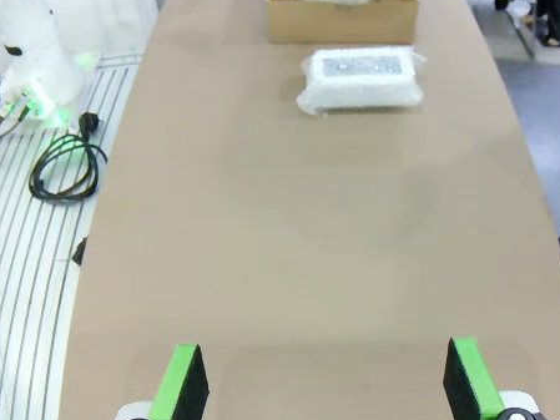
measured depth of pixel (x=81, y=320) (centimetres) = 49.0
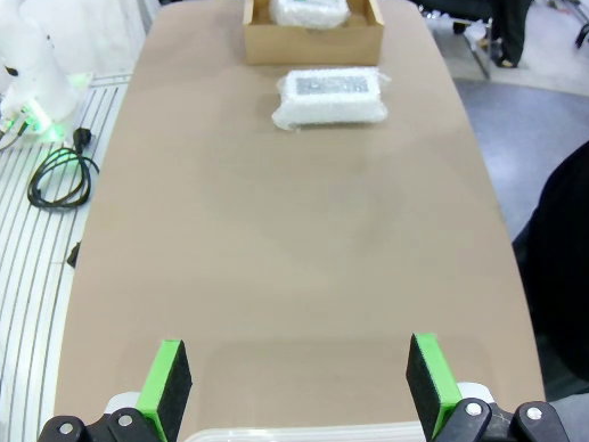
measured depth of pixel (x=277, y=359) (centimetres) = 44.8
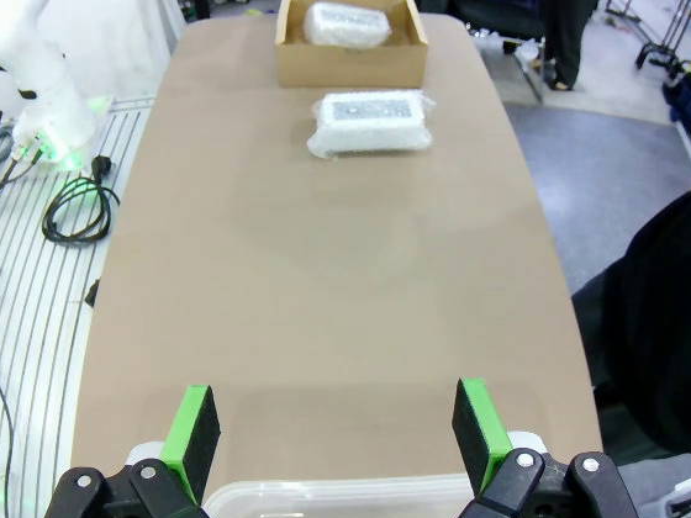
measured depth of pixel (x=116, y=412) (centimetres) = 43.1
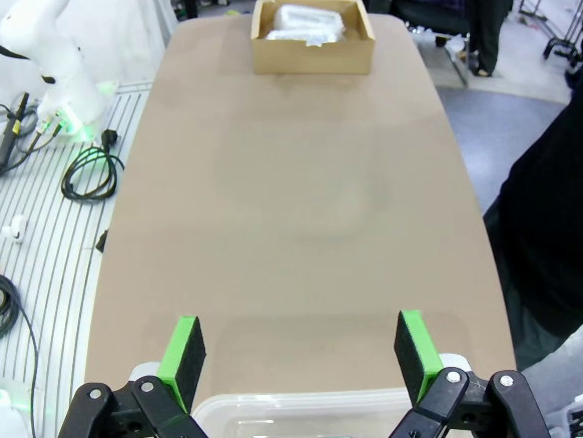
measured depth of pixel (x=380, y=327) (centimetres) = 45.3
